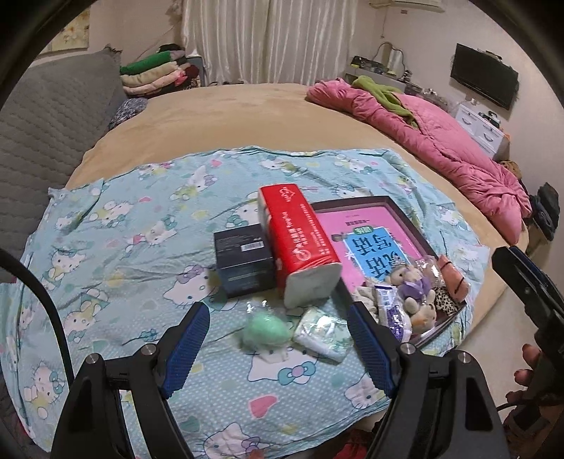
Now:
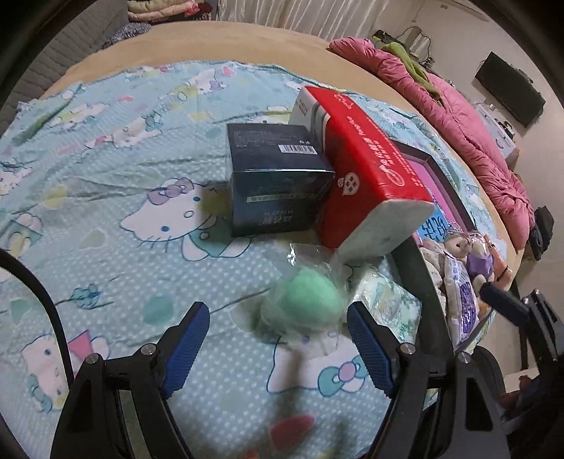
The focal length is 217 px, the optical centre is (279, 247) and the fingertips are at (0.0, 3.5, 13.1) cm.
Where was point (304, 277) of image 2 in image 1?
[258, 317]
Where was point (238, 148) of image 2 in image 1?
[218, 253]
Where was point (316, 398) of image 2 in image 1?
[276, 385]
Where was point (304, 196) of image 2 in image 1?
[260, 272]
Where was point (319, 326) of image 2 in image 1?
[277, 343]
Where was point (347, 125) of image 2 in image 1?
[280, 222]
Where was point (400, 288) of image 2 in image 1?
[335, 317]
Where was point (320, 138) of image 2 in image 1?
[267, 232]
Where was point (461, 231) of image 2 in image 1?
[403, 263]
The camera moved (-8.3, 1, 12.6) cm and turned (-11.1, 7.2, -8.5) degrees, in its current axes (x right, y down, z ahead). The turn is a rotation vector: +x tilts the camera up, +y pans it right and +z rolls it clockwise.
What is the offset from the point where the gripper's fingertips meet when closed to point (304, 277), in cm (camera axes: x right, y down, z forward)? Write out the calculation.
Match in image 1: (258, 317)
Lens distortion: small
With the camera's turn undone = (258, 317) rotated by (11.1, -7.2, 8.5) degrees = (224, 268)
Parallax in x = 224 - 304 = -80 px
Pixels from centre = 224 - 279 = -55 px
Depth = (focal length * move right - pixels from centre * move ahead) / parallax = (217 * (-8.3) - (-55) * 12.6) / (-80) = (-1801.1 - (-693)) / (-80) = -1108.1 / (-80) = 13.9 cm
Right of the camera = (x - centre x) * depth / focal length = (304 - 279) * 13.9 / 217 = 1.6 cm
Down from the camera = (y - centre y) * depth / focal length = (277 - 247) * 13.9 / 217 = 1.9 cm
From the fingertips = (right, down, depth) - fingertips = (1.6, 1.9, 13.9) - (0.0, 3.5, 13.1) = (1.6, -1.6, 0.8) cm
Between the fingers? maybe
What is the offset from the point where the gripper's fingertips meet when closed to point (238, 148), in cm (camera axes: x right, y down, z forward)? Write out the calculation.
Match in image 1: (218, 253)
Lens distortion: too large to triangulate
Estimated depth ≈ 14.1 cm
Right of the camera ≈ -3.0 cm
Down from the camera ≈ -7.0 cm
From the fingertips = (right, down, depth) - fingertips = (-3.0, -7.0, 14.1) - (0.0, 3.5, 13.1) = (-3.0, -10.5, 1.0) cm
Between the fingers? no
